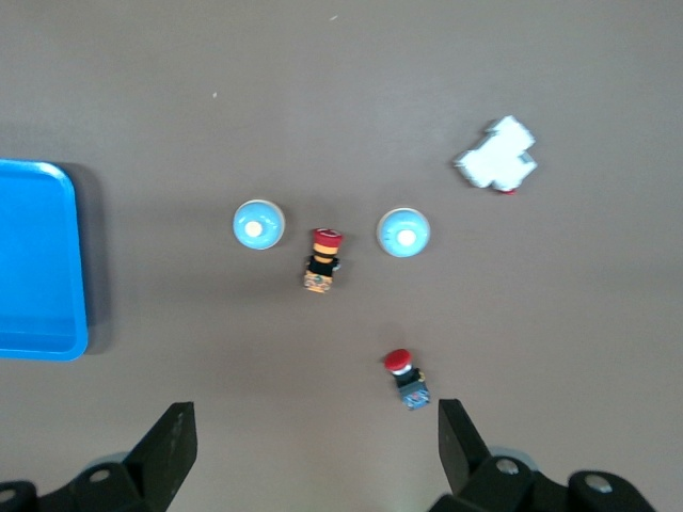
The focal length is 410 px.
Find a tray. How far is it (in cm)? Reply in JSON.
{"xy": [37, 261], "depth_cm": 54.9}
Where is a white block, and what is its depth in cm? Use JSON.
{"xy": [497, 156], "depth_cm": 47.9}
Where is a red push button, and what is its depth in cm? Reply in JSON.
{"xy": [404, 380], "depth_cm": 55.8}
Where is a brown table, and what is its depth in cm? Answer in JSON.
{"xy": [427, 85], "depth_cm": 49.3}
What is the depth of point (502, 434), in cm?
60.2
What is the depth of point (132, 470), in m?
0.112
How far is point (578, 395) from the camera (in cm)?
58.4
